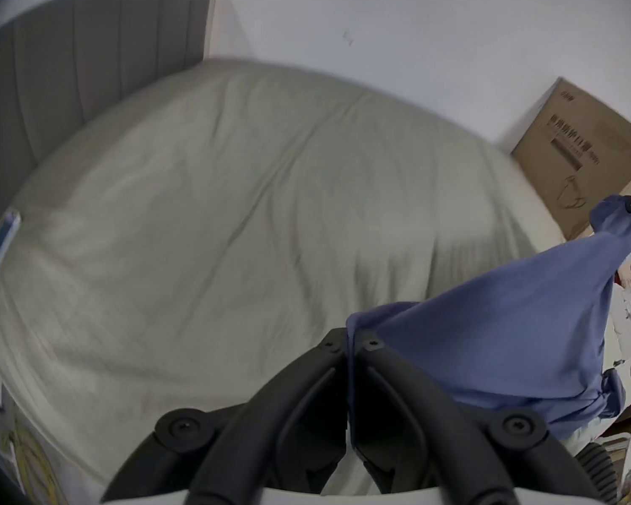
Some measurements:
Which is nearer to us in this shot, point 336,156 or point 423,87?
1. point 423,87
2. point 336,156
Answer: 2
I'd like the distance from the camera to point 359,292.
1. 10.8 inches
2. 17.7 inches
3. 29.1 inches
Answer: 1
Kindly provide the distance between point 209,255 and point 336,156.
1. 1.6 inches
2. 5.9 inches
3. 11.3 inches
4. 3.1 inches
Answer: 3
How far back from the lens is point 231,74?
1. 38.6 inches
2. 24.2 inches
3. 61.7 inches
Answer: 2
